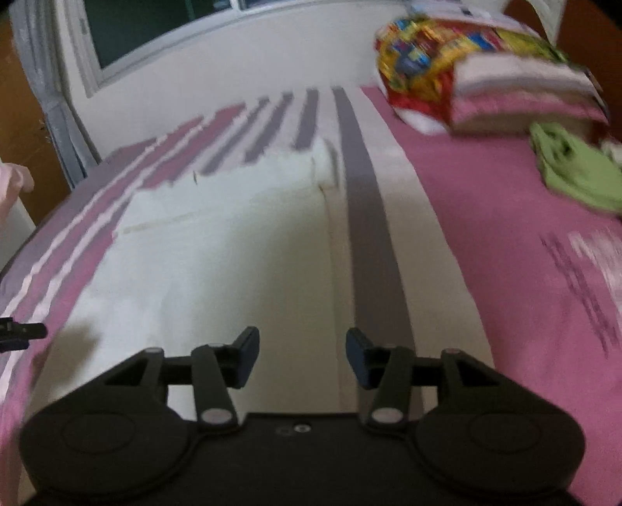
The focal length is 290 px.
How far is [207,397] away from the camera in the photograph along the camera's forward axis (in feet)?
0.209

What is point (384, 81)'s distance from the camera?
2.080 ft

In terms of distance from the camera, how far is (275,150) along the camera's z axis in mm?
585

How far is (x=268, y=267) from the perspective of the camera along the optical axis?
12.34 inches

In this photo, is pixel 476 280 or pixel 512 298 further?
pixel 476 280

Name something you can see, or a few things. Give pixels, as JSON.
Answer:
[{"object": "green cloth", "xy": [572, 170]}]

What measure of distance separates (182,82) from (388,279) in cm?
131.4

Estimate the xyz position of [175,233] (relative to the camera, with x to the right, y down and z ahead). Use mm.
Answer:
(-193, -48, 408)

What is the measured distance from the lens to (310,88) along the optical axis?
1076 mm

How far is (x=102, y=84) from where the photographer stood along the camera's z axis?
103.1 cm

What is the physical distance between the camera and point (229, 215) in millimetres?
413

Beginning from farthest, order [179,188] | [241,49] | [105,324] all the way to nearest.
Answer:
[241,49]
[179,188]
[105,324]

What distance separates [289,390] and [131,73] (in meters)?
1.522

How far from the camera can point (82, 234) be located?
535 mm

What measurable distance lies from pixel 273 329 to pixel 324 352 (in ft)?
0.171

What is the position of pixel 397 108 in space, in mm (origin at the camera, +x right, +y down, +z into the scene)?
(219, -365, 581)

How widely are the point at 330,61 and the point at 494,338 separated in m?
1.201

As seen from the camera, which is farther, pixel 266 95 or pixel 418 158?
pixel 266 95
